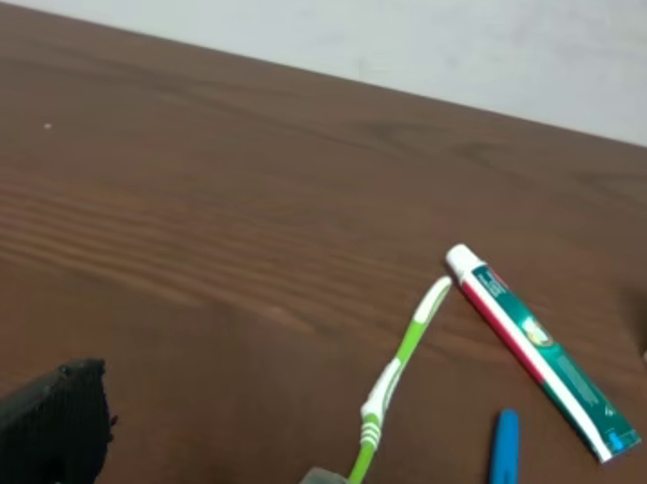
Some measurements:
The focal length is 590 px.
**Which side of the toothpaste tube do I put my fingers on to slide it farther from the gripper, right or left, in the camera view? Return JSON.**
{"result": "left"}

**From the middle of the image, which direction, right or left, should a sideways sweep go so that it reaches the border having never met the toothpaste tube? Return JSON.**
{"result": "left"}

